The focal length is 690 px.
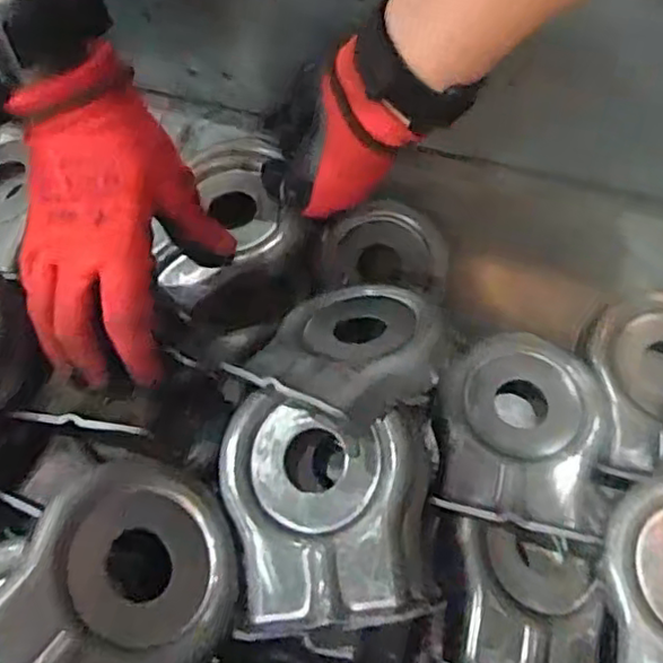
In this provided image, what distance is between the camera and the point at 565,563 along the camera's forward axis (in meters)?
0.418

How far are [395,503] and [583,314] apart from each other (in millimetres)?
198

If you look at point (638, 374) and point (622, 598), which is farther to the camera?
point (638, 374)

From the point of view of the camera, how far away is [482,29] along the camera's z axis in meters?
0.266

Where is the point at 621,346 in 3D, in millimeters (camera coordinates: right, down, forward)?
(186, 6, 454)

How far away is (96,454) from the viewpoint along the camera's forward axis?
401 mm

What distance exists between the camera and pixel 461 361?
17.44 inches

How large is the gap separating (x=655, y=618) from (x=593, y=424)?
3.79 inches

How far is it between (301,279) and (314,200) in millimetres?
92

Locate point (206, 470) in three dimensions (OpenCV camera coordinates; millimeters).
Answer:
(-69, 73, 411)

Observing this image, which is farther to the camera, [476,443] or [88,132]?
[476,443]

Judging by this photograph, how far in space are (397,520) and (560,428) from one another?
11.8cm

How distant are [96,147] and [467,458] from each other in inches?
10.37

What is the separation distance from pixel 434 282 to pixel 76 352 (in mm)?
226

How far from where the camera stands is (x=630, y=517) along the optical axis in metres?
0.402

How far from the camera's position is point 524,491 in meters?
0.403

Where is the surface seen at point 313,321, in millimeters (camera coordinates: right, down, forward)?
(-10, -9, 418)

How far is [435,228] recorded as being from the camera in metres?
0.469

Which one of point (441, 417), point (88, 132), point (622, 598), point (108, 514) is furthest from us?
point (441, 417)

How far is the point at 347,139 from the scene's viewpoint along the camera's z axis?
0.337m

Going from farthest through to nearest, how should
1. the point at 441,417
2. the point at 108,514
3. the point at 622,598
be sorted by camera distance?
1. the point at 441,417
2. the point at 622,598
3. the point at 108,514

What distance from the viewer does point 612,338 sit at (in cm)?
45.5
